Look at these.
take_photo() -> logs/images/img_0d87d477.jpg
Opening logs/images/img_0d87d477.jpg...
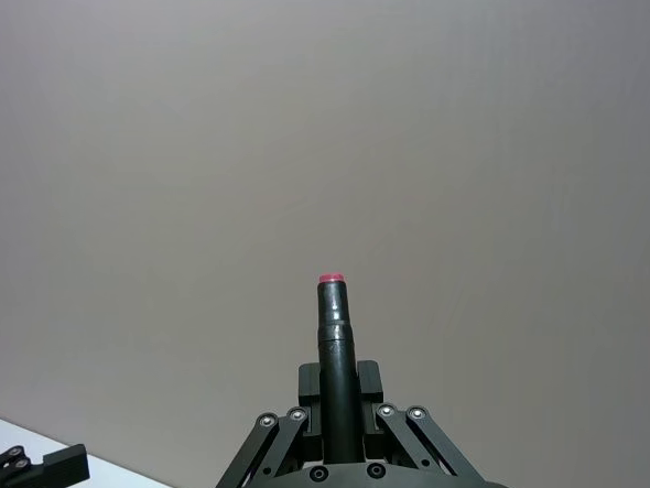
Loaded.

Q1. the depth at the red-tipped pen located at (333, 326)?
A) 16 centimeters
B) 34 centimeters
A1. A)

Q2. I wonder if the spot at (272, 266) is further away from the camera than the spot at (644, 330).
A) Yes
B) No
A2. A)

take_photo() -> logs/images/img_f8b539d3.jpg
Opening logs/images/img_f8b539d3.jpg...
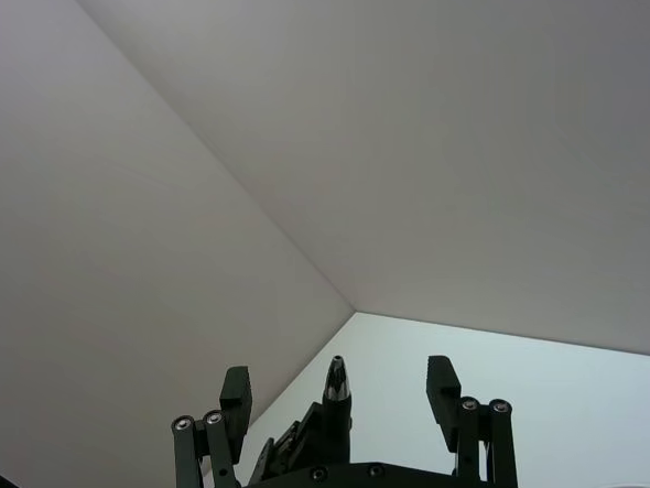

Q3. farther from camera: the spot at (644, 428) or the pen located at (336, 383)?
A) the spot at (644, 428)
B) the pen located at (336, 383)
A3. A)

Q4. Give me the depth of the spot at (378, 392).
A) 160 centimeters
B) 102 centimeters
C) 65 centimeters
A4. C)

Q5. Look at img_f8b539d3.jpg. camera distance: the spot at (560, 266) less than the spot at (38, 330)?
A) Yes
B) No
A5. A)

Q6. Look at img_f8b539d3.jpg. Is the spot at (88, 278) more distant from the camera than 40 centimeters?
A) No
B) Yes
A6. B)

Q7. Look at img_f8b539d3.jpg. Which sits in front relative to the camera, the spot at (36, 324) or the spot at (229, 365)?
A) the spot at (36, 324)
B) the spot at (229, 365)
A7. A)

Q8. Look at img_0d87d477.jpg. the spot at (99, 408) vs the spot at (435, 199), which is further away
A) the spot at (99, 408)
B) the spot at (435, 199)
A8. A)

